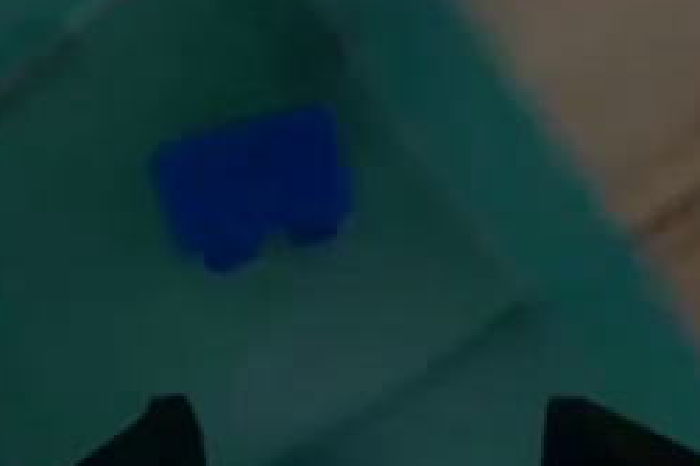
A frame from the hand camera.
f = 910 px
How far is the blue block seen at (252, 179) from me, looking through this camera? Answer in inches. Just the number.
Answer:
6.6
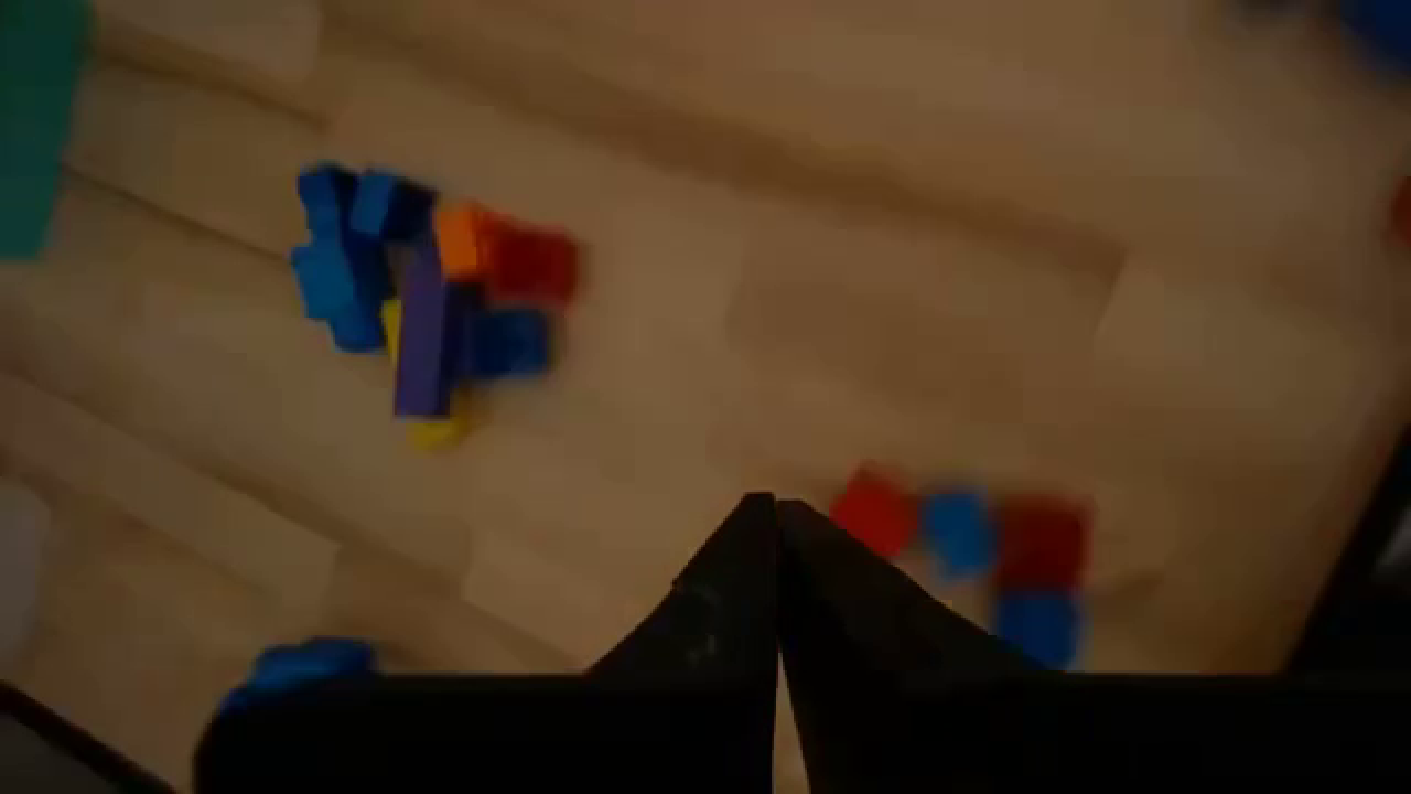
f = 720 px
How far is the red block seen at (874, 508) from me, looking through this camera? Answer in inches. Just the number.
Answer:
11.7
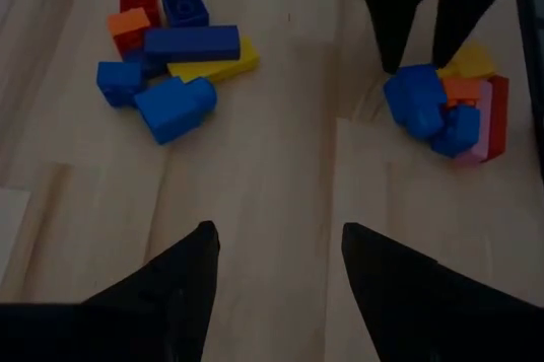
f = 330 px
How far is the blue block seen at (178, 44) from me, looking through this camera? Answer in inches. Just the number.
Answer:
10.5
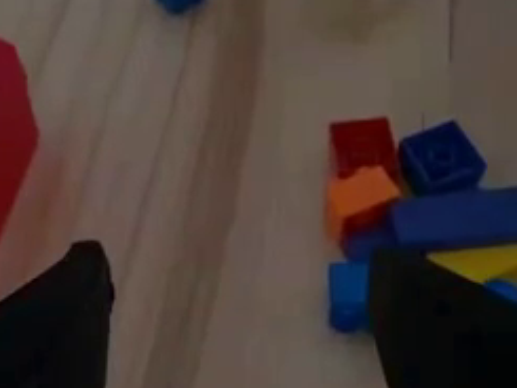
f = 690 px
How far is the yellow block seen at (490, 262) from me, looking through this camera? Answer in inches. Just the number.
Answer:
12.8
